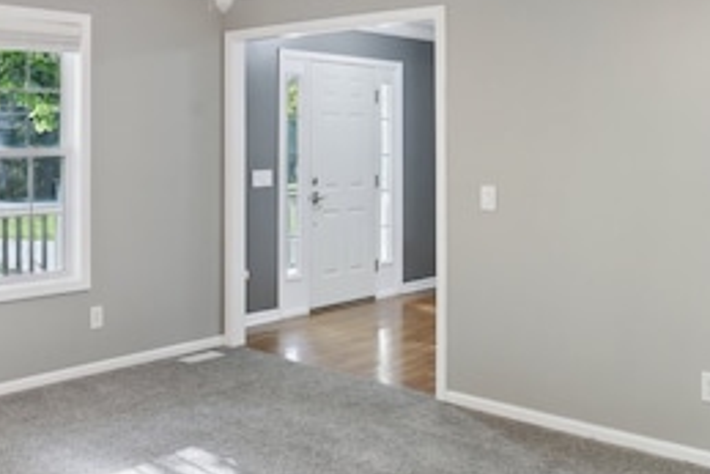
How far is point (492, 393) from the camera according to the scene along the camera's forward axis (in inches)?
187

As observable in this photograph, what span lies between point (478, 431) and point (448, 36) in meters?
1.93

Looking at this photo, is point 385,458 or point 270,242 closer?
point 385,458

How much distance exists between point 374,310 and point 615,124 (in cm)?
325

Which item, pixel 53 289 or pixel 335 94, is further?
pixel 335 94

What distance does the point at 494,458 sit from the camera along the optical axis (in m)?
4.07

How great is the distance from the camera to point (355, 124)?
7.23m

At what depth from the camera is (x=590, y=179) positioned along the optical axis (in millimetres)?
4364

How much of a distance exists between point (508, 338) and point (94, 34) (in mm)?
2704

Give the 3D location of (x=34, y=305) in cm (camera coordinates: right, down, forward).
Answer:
(-171, 38, 457)

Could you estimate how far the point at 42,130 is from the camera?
15.2 ft

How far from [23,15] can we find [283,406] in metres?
2.43

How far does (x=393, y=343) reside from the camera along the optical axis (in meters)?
6.10

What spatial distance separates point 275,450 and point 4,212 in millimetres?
1895

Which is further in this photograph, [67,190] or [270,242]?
[270,242]

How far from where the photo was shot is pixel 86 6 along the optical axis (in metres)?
4.65

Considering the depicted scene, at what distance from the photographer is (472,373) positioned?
4804 mm

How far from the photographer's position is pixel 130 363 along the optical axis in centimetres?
513

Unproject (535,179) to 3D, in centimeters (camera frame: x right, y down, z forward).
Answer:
(84, -30, 452)

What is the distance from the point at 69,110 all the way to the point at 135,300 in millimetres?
1195

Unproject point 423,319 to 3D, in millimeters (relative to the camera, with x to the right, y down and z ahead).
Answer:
(462, 586, 6925)

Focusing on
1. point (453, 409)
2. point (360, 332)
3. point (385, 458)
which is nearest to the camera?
point (385, 458)

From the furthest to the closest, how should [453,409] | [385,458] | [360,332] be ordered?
[360,332] → [453,409] → [385,458]
